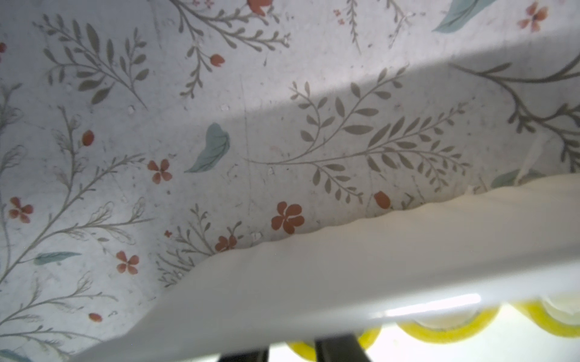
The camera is 10 centimetres above the table.
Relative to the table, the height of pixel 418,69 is 0 centimetres.
